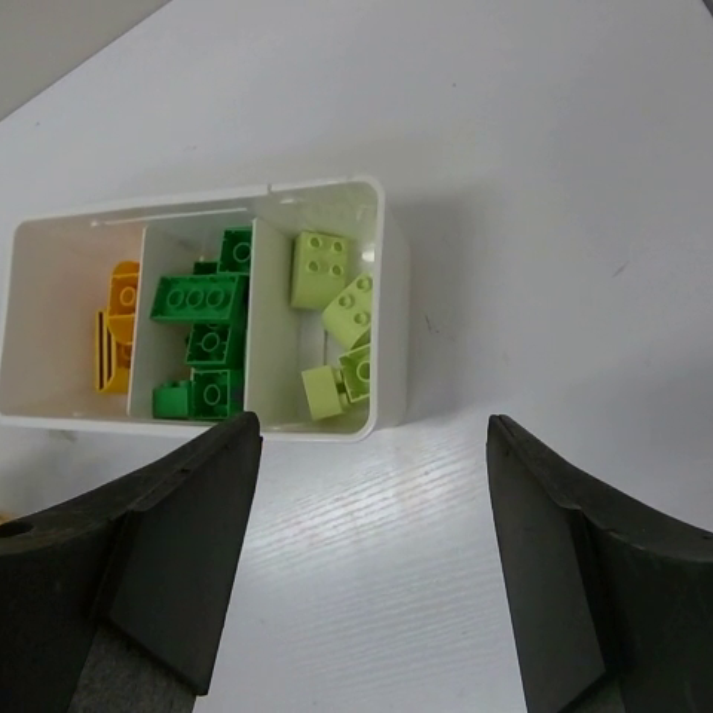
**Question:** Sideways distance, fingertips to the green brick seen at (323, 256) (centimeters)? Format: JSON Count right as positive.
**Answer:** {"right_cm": -4.2}

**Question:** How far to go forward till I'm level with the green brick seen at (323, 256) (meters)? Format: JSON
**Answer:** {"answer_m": 0.214}

